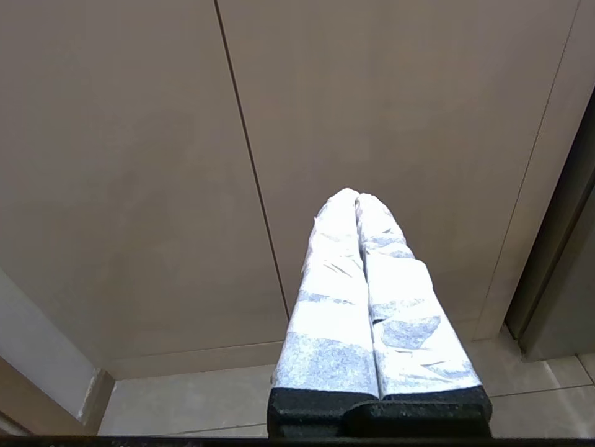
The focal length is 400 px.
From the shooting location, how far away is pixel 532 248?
838mm

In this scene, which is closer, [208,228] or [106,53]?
[106,53]

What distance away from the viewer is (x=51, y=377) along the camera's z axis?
90.0cm

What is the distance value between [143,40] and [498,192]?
60.6 cm

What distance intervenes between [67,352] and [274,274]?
1.783 ft

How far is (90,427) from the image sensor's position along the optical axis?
966 millimetres

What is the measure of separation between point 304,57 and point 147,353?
807mm

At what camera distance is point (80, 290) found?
0.844 m

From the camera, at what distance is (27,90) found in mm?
564

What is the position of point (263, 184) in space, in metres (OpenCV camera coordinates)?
(-0.056, -0.065, 0.675)

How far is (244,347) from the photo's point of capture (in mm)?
1000

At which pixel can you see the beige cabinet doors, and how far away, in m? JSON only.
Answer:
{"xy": [368, 124], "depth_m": 0.606}

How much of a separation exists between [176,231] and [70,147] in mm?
213

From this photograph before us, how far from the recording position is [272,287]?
850mm

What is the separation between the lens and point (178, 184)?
67.2cm

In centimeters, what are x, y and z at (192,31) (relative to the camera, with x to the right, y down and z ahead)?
(-13.2, -24.1, 51.6)

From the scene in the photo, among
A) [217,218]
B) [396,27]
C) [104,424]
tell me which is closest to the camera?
[396,27]

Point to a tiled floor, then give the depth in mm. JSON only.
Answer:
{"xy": [543, 397], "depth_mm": 887}

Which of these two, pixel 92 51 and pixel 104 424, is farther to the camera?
pixel 104 424
